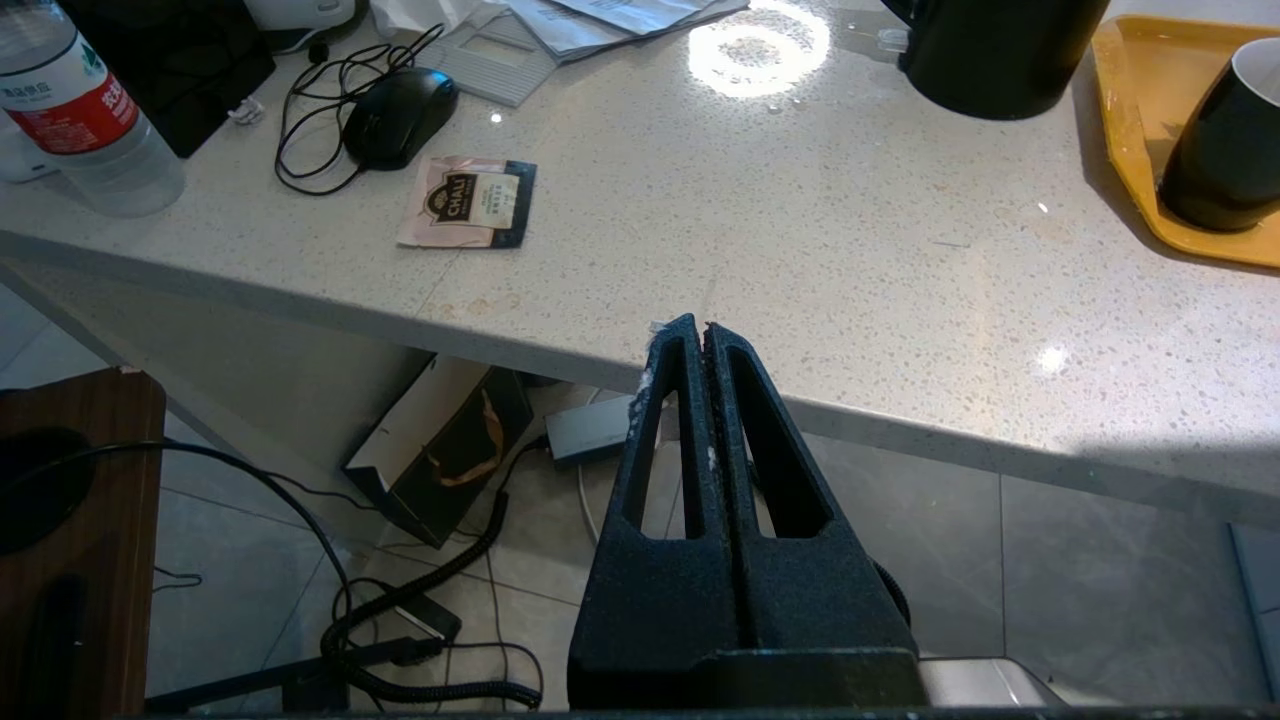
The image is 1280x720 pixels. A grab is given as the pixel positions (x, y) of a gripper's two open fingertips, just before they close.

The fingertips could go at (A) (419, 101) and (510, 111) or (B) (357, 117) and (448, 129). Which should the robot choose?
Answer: B

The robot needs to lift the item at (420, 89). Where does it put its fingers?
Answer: [[324, 148], [433, 160]]

